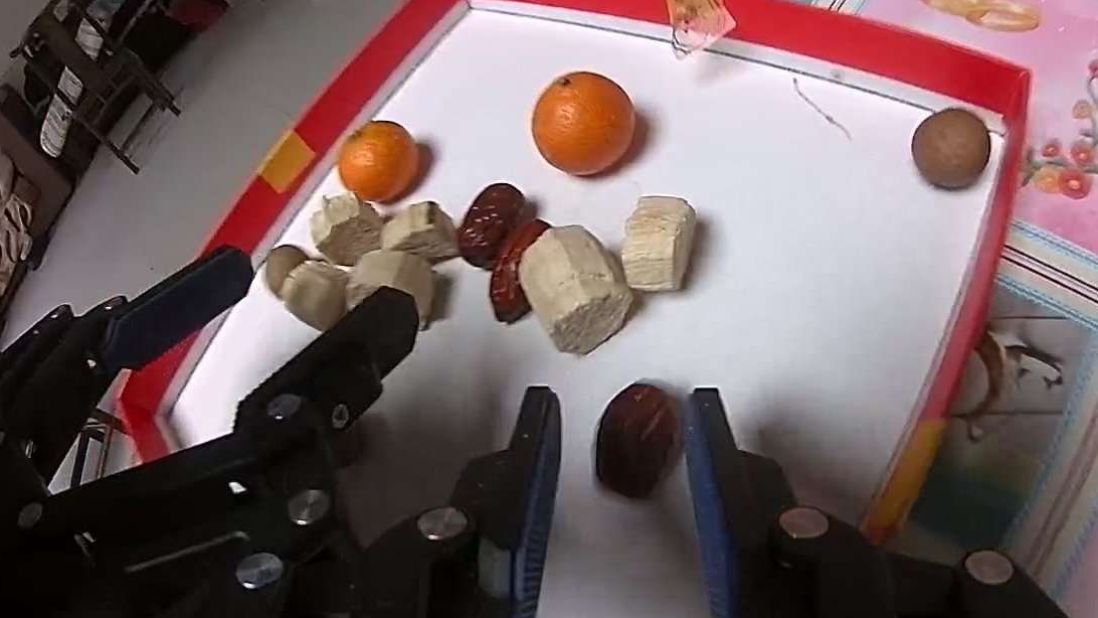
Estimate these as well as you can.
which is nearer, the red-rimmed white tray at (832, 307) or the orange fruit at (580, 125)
The red-rimmed white tray
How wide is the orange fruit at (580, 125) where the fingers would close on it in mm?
32 mm
